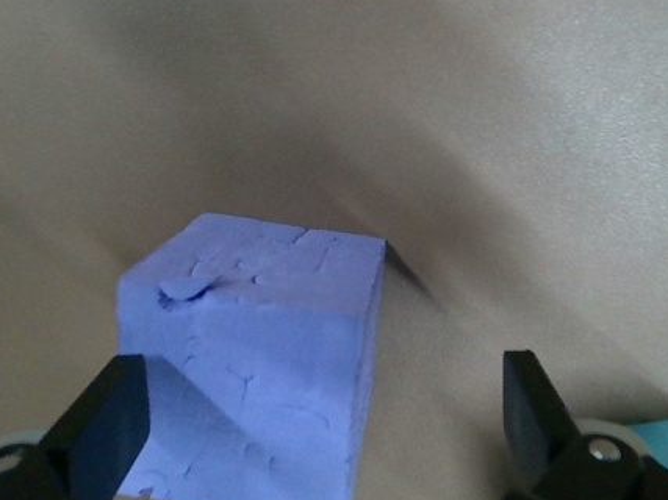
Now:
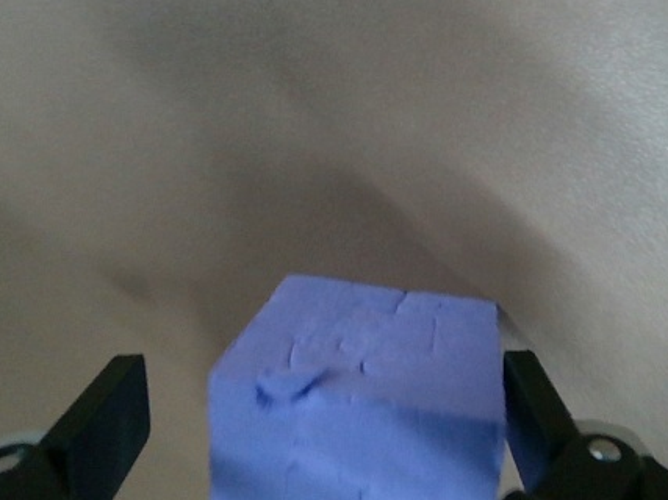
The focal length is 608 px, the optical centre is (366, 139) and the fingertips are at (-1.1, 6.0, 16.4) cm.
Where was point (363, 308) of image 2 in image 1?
[266, 239]
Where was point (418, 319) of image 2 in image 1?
[313, 248]
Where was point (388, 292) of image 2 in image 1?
[291, 229]
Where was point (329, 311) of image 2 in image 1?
[234, 240]
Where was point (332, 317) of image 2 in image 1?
[236, 244]
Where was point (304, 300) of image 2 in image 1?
[214, 231]
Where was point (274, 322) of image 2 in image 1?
[183, 245]
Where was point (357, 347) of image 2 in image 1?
[253, 266]
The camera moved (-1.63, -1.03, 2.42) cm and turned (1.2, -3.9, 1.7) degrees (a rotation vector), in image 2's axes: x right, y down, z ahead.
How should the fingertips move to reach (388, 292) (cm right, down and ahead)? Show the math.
In image 1: (291, 229)
Lens distortion: small
Without the rotation = (291, 229) rotated by (-1.2, 3.9, -1.7) degrees = (335, 243)
Disparity in x = 335 − 388 = -53 px
Pixels from centre = 335 − 366 = -31 px
Depth = (focal length × move right − pixels from centre × move ahead) ÷ disparity = (608 × (-1.63) − (-31) × 2.42) ÷ (-53) = (-991.04 − (-75.02)) ÷ (-53) = -916.02 ÷ (-53) = 17.3 cm
Right of the camera = (x − centre x) × depth ÷ focal length = (388 − 366) × 17.3 ÷ 608 = 0.6 cm
Down from the camera = (y − centre y) × depth ÷ focal length = (292 − 139) × 17.3 ÷ 608 = 4.4 cm
Offset = (right, down, depth) − fingertips = (0.6, 4.4, 17.3) − (-1.1, 6.0, 16.4) = (1.7, -1.6, 0.9) cm
Would the fingertips close on that exact spot? maybe
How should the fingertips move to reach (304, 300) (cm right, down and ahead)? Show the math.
In image 1: (214, 231)
Lens distortion: small
Without the rotation = (214, 231) rotated by (-1.2, 3.9, -1.7) degrees = (260, 246)
Disparity in y = 246 − 300 = -54 px
Pixels from centre = 246 − 139 = 107 px
Depth = (focal length × move down − pixels from centre × move ahead) ÷ disparity = (608 × (-1.03) − 107 × 2.42) ÷ (-54) = (-626.24 − 258.94) ÷ (-54) = -885.18 ÷ (-54) = 16.4 cm
Right of the camera = (x − centre x) × depth ÷ focal length = (304 − 366) × 16.4 ÷ 608 = -1.7 cm
Down from the camera = (y − centre y) × depth ÷ focal length = (300 − 139) × 16.4 ÷ 608 = 4.3 cm
Offset = (right, down, depth) − fingertips = (-1.7, 4.3, 16.4) − (-1.1, 6.0, 16.4) = (-0.6, -1.7, 0.0) cm
Would the fingertips close on that exact spot? maybe
